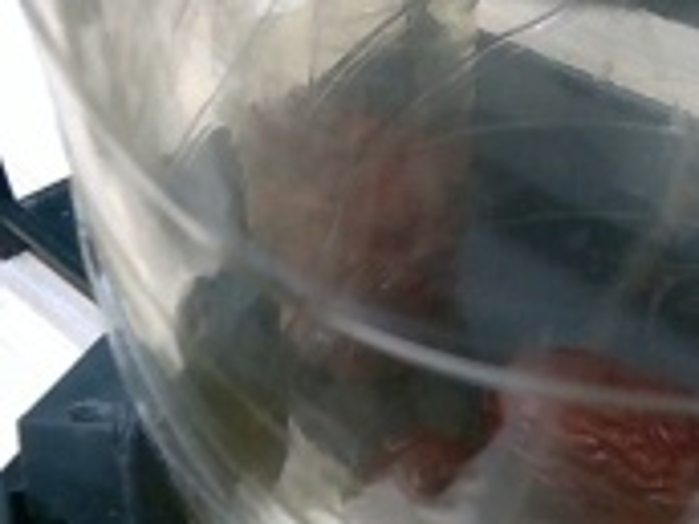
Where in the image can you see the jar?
(668,278)

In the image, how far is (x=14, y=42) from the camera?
0.419m

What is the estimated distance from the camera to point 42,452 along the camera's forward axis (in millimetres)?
73

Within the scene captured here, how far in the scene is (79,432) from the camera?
0.072 meters

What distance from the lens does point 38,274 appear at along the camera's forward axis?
11.42 inches

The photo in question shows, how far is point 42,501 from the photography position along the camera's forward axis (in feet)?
0.241
